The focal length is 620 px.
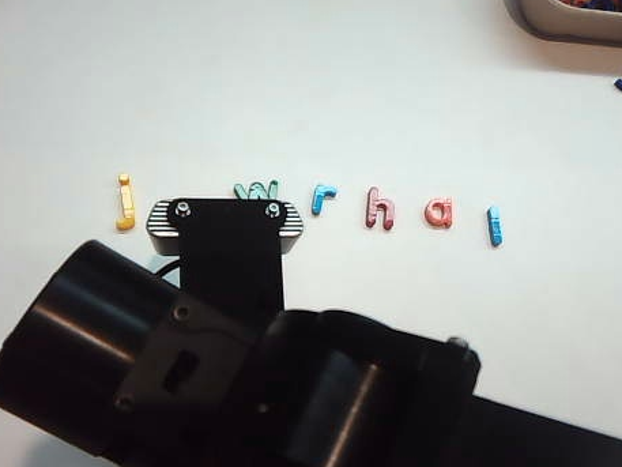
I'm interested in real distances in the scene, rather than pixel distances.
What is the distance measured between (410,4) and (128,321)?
1.477 ft

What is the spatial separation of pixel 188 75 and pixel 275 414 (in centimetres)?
38.6

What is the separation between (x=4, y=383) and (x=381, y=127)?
0.370 metres

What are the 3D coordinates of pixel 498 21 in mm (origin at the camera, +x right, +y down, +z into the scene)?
(171, -192, 565)

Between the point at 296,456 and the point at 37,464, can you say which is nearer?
the point at 296,456

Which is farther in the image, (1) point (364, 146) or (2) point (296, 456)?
(1) point (364, 146)

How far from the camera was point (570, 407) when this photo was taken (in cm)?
43.4

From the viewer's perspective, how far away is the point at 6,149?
446 millimetres

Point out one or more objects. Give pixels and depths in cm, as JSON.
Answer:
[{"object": "table", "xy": [17, 56], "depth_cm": 47.6}]

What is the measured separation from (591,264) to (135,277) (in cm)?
39.0

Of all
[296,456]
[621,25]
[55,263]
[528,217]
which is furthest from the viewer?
[621,25]

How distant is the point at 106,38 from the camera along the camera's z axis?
1.621 ft

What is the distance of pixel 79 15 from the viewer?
19.60 inches

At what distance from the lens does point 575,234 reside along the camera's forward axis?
49.0cm

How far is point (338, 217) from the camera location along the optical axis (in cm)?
46.4

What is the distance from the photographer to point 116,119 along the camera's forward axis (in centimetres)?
46.9

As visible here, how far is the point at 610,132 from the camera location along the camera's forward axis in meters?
0.536

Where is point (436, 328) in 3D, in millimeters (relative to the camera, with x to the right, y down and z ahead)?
(91, 69, 441)
